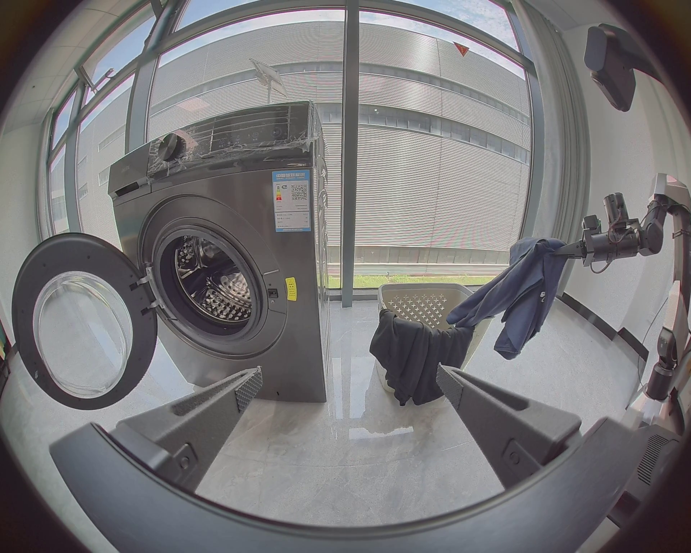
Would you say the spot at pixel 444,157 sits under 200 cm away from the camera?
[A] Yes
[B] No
[A] Yes
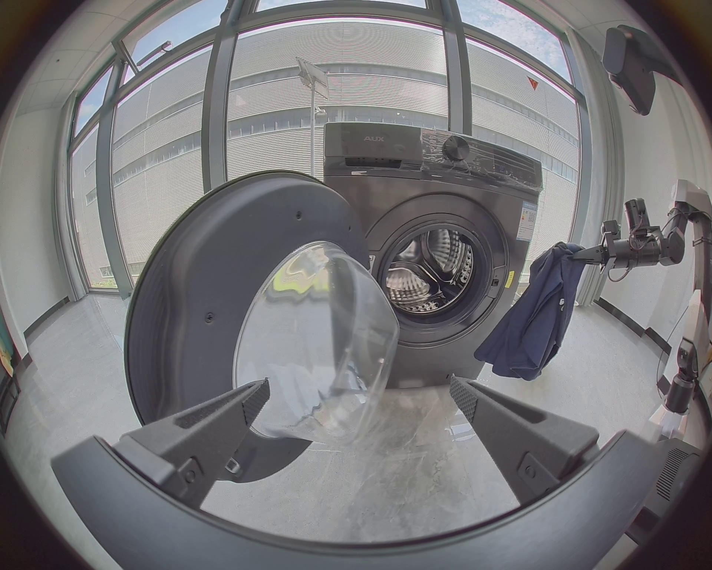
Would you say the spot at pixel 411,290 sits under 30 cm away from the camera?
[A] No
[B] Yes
[A] No
